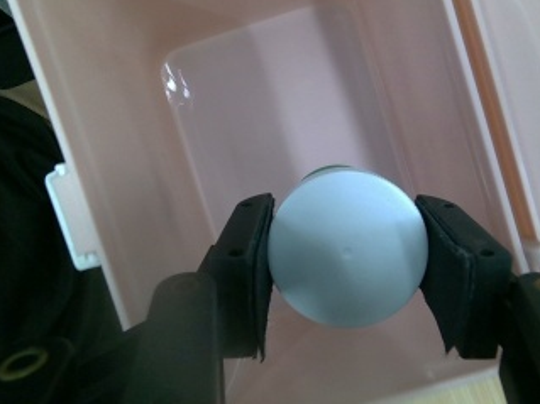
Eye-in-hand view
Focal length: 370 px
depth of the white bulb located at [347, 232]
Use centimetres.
8.7 centimetres.

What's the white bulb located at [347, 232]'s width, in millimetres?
38 millimetres.

